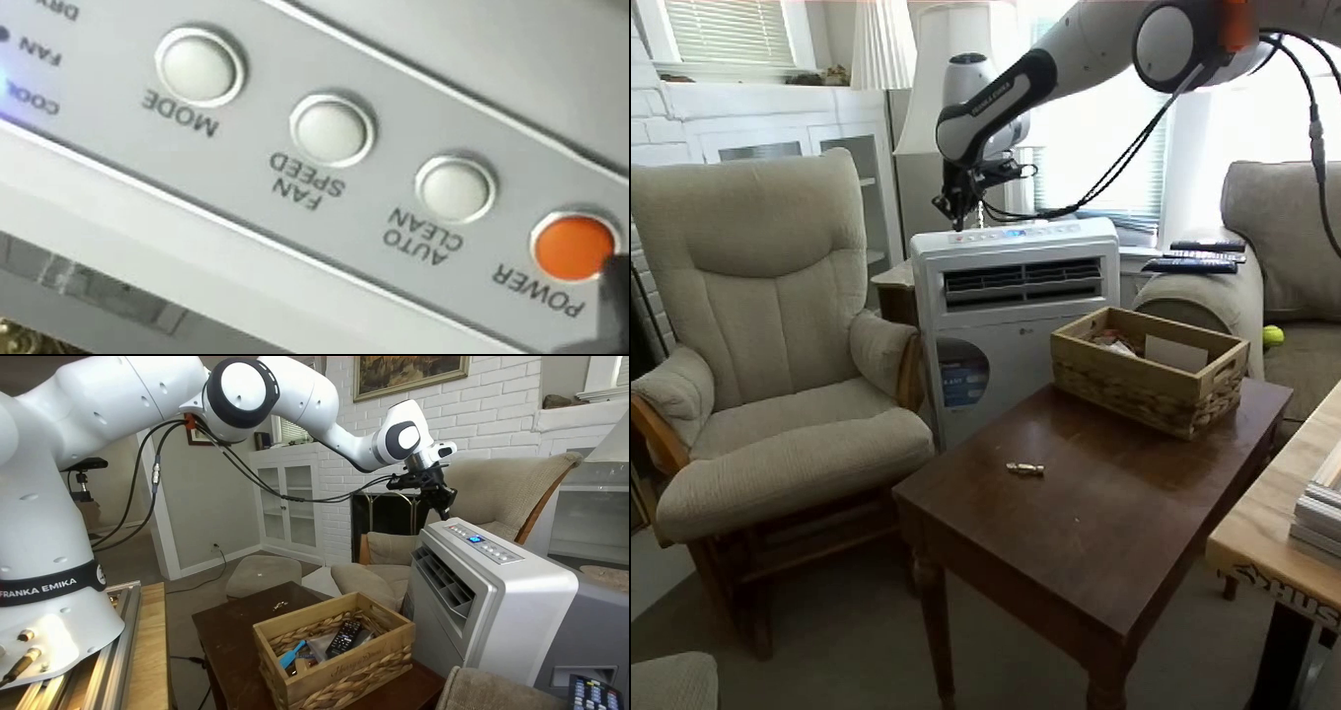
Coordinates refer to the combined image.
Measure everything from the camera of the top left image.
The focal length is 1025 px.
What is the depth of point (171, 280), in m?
0.207
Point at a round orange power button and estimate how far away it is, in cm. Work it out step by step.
Location: (573, 243)
Endpoints: (530, 247), (618, 247)
Apparent span = 618 − 530 = 88 px
True span ≈ 1.7 cm
Distance from the camera = focal length × true span / apparent span = 1025 × 1.7 / 88 = 19.8 cm
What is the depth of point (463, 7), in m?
0.172
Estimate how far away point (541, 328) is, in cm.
21.0
